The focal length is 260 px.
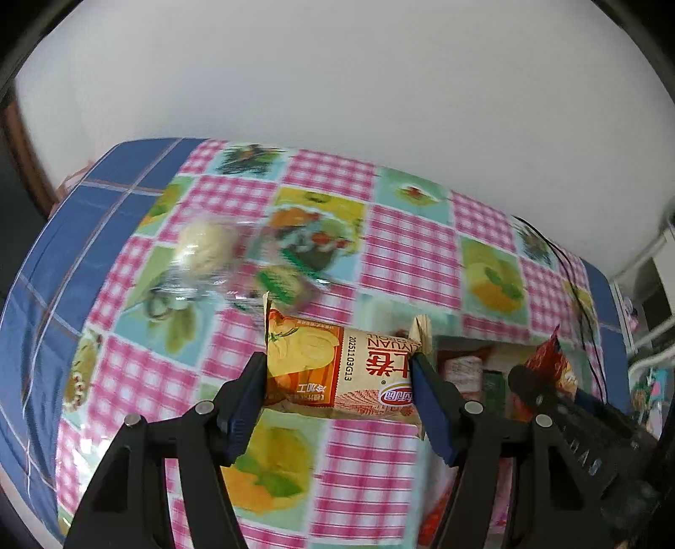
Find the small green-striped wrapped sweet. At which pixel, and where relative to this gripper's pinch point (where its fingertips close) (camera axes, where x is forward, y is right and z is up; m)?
(282, 283), offset (0.100, -0.048, 0.041)

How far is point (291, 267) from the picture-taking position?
24.1cm

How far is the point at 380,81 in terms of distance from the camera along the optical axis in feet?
0.86

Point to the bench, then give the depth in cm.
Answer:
[404, 249], 29.1 cm

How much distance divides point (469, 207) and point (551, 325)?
0.22 m

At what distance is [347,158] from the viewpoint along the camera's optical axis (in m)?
0.36

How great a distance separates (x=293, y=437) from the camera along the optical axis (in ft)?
0.62

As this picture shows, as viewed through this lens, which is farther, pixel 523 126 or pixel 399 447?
pixel 523 126

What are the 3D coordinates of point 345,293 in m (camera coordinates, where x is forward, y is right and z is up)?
(0.257, 0.009, -0.003)

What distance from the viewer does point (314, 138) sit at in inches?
13.70

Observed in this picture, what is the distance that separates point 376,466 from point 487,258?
0.942 feet

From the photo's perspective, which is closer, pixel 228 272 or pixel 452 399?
pixel 452 399

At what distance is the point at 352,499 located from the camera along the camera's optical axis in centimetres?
16.7

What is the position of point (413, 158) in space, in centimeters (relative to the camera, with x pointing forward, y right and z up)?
(34.7, 11.8, 20.0)

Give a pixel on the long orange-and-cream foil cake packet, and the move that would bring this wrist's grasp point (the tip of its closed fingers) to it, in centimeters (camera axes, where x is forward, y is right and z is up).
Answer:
[337, 372], offset (-3.0, 0.1, 0.2)

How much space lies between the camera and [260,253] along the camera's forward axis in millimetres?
263

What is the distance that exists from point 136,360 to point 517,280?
0.47m

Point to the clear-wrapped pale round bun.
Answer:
(202, 249)

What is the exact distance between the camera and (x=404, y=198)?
0.33 meters

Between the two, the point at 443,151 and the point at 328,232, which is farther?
the point at 443,151

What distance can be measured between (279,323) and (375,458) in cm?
16.4
